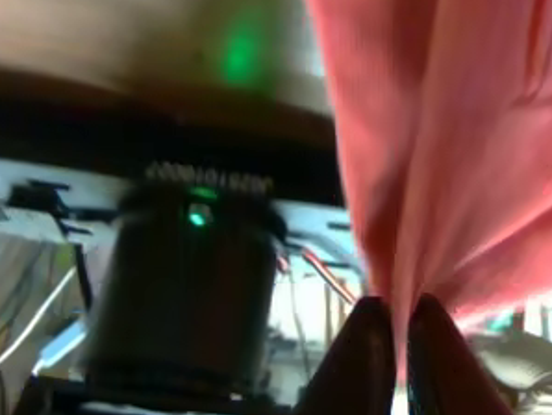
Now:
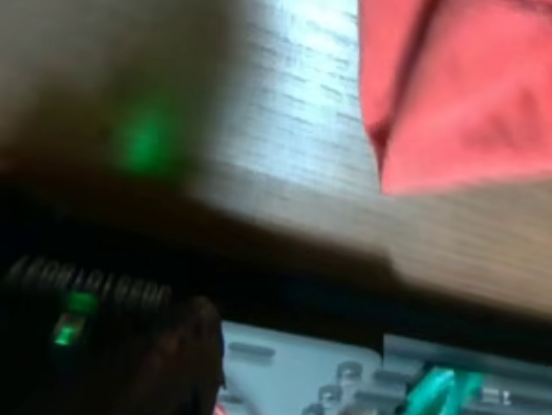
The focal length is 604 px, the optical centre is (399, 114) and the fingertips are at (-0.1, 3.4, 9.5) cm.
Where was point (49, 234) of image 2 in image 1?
[171, 141]
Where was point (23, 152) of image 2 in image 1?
[138, 79]
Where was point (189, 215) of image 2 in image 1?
[281, 117]
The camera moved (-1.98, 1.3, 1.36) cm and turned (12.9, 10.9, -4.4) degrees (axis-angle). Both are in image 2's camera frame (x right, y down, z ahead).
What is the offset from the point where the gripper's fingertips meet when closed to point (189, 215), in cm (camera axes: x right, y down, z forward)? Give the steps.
In image 1: (281, 117)
Lens distortion: small
Corrected for the turn = (281, 117) rotated by (-12.9, -10.9, 4.4) degrees = (145, 245)
Disparity in x = 145 - 189 = -44 px
Pixels from centre = 145 - 399 = -254 px
Depth = (focal length * move right - pixels from centre * move ahead) / disparity = (604 * (-1.98) - (-254) * 1.36) / (-44) = (-1195.92 - (-345.44)) / (-44) = -850.48 / (-44) = 19.3 cm
Right of the camera = (x - centre x) * depth / focal length = (189 - 399) * 19.3 / 604 = -6.7 cm
Down from the camera = (y - centre y) * depth / focal length = (215 - 114) * 19.3 / 604 = 3.2 cm
Offset = (right, down, depth) - fingertips = (-6.7, 3.2, 19.3) - (-0.1, 3.4, 9.5) = (-6.6, -0.2, 9.8) cm
Between the fingers? no
